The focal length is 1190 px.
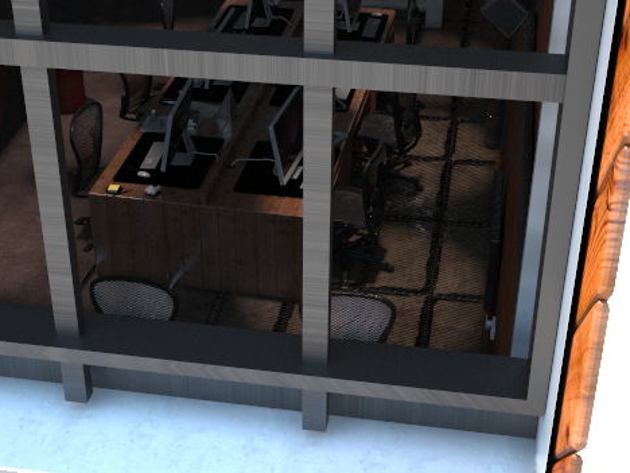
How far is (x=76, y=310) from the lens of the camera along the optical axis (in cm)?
289

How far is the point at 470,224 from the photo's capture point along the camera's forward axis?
9.97m

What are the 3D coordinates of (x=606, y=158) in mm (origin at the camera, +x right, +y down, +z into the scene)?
(508, -136, 2118)

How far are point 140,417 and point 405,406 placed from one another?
2.23ft

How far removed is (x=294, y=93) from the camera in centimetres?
905

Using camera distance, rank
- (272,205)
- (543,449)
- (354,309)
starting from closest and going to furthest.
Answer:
(543,449), (354,309), (272,205)

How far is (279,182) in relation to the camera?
9018mm

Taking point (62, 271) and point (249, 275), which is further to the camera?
point (249, 275)

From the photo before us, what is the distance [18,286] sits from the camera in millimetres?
9114

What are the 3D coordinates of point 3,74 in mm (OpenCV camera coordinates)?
(-2858, -1482, 10852)

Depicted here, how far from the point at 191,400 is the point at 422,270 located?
6.36 m

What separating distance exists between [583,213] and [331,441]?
1004 millimetres

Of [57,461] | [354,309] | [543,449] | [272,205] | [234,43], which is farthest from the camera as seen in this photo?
[272,205]

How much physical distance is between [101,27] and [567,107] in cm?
99

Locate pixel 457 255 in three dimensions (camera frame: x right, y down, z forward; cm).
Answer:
(113, 15, 956)

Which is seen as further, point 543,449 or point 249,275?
point 249,275

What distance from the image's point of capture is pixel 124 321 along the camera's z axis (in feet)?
9.81

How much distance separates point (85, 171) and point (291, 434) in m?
6.89

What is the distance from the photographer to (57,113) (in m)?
2.65

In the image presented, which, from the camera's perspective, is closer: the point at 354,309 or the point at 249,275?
the point at 354,309

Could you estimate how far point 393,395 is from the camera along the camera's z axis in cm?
281

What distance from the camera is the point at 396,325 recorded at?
8.75 m

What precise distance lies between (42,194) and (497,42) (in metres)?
8.32
